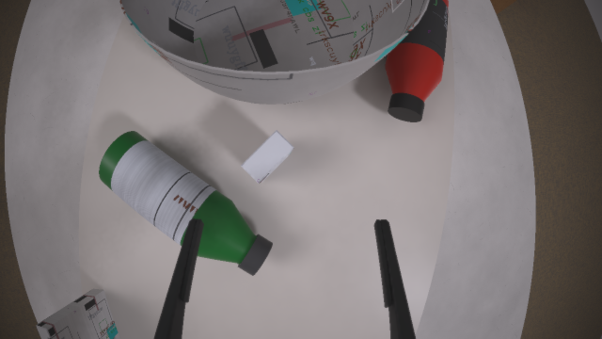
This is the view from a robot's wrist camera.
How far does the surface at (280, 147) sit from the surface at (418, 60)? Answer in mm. approximately 129 mm
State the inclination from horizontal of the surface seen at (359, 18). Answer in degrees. approximately 68 degrees
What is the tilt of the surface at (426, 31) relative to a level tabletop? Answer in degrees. approximately 12 degrees
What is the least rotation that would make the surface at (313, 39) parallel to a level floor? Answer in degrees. approximately 0 degrees
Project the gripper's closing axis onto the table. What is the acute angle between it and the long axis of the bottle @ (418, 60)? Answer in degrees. approximately 72 degrees
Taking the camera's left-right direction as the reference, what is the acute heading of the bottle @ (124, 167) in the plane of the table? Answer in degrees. approximately 33 degrees
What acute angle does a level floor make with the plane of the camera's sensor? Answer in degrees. approximately 6 degrees
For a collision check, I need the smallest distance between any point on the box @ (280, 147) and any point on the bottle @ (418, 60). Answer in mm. approximately 88 mm
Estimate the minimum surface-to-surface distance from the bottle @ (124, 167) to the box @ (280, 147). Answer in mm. approximately 25 mm
